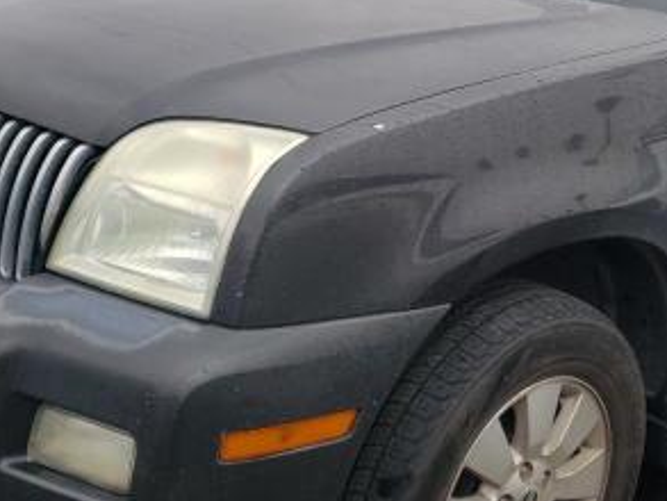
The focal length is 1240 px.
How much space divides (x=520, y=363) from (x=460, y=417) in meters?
0.16

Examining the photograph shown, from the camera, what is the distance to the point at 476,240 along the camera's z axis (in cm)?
211

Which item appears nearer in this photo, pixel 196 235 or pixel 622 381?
pixel 196 235

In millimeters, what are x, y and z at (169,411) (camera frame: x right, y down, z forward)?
(-240, 237, 1876)

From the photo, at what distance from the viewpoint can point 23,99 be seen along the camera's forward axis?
2244 millimetres

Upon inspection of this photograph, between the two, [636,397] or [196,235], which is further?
[636,397]

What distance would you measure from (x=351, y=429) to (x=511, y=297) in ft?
1.45

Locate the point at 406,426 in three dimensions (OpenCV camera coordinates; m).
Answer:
(0.13, 0.30, 2.12)

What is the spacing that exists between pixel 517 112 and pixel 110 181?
0.71 m

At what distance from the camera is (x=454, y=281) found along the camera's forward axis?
2100 millimetres

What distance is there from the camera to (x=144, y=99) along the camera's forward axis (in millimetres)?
2122

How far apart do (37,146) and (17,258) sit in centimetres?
19

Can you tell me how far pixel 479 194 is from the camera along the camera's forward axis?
2.11 metres

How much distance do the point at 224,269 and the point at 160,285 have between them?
0.41 feet

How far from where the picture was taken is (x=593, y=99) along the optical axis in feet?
7.56

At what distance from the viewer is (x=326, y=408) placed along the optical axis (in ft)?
6.54

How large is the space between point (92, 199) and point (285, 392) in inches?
18.2

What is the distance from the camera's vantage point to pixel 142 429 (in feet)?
6.23

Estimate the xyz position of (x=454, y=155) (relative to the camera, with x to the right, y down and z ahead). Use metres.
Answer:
(0.20, -0.16, 2.08)

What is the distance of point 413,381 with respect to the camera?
7.05ft

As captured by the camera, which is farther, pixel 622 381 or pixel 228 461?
pixel 622 381
